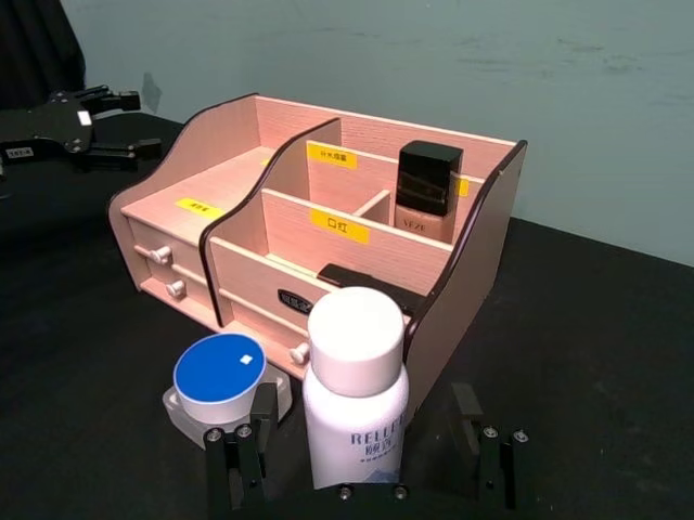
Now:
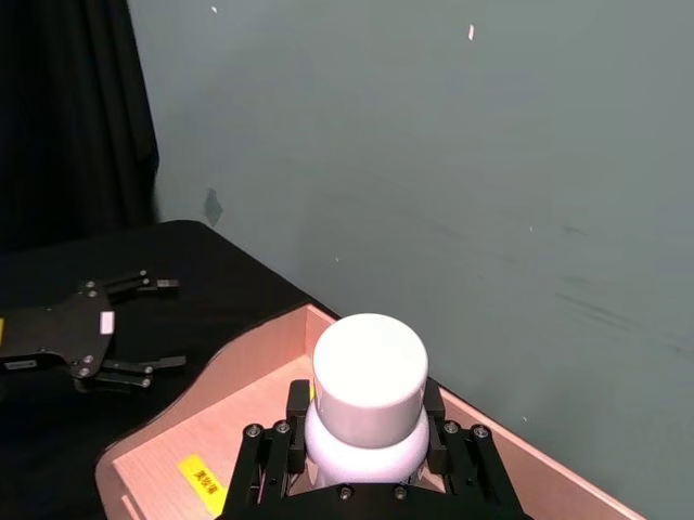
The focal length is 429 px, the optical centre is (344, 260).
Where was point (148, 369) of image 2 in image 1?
[130, 147]
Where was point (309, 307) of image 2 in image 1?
[257, 97]
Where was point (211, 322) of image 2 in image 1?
hidden
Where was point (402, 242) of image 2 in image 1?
[331, 60]
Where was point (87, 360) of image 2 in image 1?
[76, 141]
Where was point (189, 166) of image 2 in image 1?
[117, 55]
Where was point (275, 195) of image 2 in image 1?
[210, 56]
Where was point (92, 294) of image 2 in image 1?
[64, 100]
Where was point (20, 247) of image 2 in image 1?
out of view
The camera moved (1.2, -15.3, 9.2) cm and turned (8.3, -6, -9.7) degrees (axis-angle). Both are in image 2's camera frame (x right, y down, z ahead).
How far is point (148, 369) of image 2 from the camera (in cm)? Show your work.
Match in image 1: (130, 147)
Lens distortion: small
Without the rotation = (130, 147) rotated by (-8.3, 6, 9.7) degrees = (204, 187)
Shift in y = 187 - 369 = -182 px
Pixels from centre = 187 - 260 = -73 px
Depth = (focal length × move down - pixels from centre × move ahead) / shift = (429 × (-15.3) - (-73) × 9.2) / (-182) = (-6563.7 - (-671.6)) / (-182) = -5892.1 / (-182) = 32.4 cm
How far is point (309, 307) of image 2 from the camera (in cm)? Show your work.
Match in image 1: (257, 97)
Lens distortion: small
Without the rotation = (257, 97) rotated by (-8.3, 6, 9.7) degrees = (327, 158)
Shift in y = 158 - 307 = -149 px
Pixels from centre = 158 - 260 = -102 px
Depth = (focal length × move down - pixels from centre × move ahead) / shift = (429 × (-15.3) - (-102) × 9.2) / (-149) = (-6563.7 - (-938.4)) / (-149) = -5625.3 / (-149) = 37.8 cm
